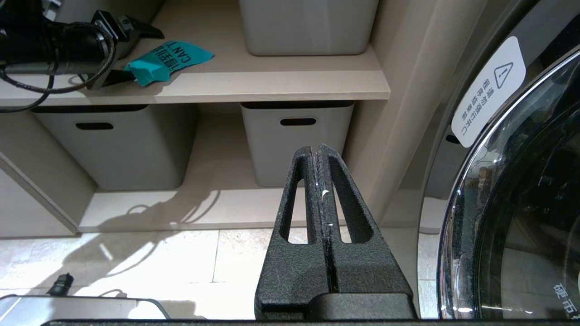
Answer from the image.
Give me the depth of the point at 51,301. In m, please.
0.463 m
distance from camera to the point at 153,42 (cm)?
57.7 cm
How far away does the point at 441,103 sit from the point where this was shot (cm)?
37.5 cm
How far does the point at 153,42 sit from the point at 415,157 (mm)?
527 mm
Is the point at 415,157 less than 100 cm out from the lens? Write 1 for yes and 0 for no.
1
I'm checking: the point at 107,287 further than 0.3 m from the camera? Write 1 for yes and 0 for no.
1
